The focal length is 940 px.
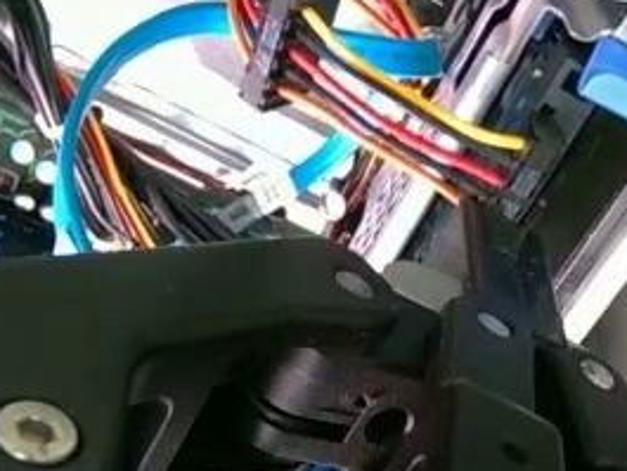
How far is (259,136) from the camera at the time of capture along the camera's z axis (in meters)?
0.334

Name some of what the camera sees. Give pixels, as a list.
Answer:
- flat blue cable (81, 112)

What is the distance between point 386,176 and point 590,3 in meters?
0.078

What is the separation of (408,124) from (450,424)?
8.0cm

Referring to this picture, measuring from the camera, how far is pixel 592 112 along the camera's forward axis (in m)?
0.161

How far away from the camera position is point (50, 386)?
0.254 feet

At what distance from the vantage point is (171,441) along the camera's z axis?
0.100 m

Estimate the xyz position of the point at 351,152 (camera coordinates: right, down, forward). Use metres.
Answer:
(0.011, -0.023, 0.266)

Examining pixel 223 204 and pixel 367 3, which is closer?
pixel 367 3

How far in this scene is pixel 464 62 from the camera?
0.202 m

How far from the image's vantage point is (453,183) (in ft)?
0.538

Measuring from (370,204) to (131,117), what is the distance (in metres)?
0.130

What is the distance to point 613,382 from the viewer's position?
0.122m

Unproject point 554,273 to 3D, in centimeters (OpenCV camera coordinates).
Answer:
(4.6, 0.7, 17.5)

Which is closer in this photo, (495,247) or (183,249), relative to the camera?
(183,249)

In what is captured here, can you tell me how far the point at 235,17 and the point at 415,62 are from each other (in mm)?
47

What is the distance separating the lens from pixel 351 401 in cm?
11.3

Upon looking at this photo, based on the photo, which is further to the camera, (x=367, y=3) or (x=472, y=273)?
(x=367, y=3)
